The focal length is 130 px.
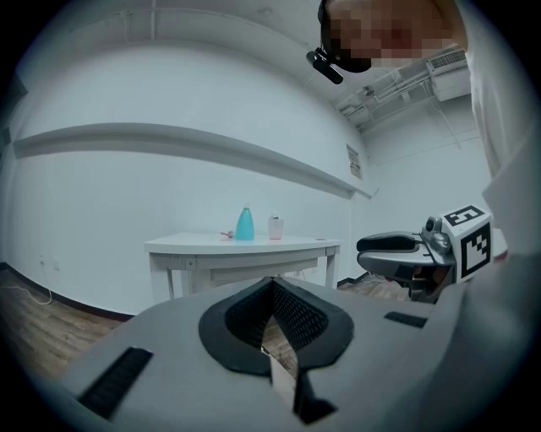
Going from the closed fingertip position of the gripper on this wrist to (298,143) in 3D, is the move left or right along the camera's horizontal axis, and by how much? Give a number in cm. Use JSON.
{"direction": "right", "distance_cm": 28.4}

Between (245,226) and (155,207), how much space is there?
0.706m

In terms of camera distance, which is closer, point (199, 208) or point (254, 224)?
point (199, 208)

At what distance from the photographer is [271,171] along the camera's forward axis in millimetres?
1179

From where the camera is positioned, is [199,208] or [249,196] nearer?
[199,208]

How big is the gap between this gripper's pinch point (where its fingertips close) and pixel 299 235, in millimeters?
1232

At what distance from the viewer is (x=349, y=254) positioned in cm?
180.1

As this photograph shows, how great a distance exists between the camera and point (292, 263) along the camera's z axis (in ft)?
1.623

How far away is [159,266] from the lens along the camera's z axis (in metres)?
0.260

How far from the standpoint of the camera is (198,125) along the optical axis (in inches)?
28.38

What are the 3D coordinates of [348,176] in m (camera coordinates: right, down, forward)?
(1.150, -0.564, 1.658)

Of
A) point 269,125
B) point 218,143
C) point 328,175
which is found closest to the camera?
point 218,143

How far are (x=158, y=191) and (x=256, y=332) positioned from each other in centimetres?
101.8

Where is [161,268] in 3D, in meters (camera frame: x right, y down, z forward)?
(-0.292, 0.144, 0.262)

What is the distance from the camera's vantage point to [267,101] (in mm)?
1046

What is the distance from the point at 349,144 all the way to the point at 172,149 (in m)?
2.486

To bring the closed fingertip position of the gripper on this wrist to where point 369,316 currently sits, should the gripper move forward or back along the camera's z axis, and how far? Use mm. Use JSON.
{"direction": "back", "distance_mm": 63}

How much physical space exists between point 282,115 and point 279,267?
1417 millimetres

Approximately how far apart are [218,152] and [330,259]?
1.105m

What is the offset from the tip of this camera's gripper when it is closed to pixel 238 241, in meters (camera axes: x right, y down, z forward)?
(-0.125, 0.046, 0.344)

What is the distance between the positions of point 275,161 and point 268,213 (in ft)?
1.714

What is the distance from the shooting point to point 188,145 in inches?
32.14

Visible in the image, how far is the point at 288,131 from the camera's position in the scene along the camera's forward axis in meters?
1.142

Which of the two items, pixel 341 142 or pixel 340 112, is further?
pixel 340 112

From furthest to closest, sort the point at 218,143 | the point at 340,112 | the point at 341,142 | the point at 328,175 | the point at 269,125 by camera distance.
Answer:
the point at 340,112 > the point at 341,142 > the point at 328,175 > the point at 269,125 > the point at 218,143

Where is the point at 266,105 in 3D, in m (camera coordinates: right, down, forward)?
(-0.039, -1.105, 1.037)

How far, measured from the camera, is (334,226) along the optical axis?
161.4 cm
